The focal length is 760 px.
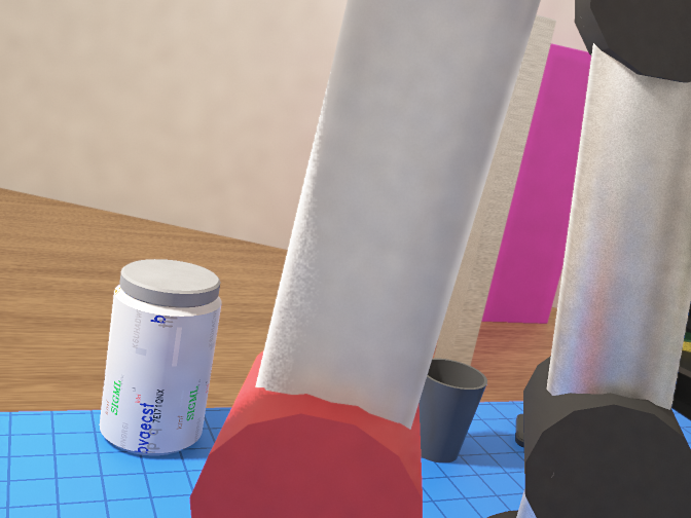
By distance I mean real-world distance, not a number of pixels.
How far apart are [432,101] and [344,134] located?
4.1cm

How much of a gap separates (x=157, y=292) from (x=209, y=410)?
183 mm

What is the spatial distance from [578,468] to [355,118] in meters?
0.280

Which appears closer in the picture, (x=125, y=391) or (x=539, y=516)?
(x=539, y=516)

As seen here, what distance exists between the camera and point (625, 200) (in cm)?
44.8

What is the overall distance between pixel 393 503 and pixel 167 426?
351 millimetres

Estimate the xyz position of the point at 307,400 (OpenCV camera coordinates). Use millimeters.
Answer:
(-17, 64, 344)

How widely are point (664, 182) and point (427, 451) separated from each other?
1.264 feet

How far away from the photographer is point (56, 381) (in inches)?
87.82

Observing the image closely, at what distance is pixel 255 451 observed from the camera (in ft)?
1.107

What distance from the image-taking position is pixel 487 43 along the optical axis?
308 mm

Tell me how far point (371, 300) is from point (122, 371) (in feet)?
1.193

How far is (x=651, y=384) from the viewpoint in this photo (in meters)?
0.472

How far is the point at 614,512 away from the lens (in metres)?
0.473

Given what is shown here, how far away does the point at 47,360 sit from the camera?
7.708ft

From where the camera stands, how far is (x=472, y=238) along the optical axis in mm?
2630

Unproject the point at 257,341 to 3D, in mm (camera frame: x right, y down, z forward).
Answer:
(-320, 301, 2782)

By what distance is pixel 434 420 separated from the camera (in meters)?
0.715

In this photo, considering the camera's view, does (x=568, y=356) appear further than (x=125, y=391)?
No

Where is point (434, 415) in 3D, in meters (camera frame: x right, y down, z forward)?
(0.084, 0.147, 0.714)
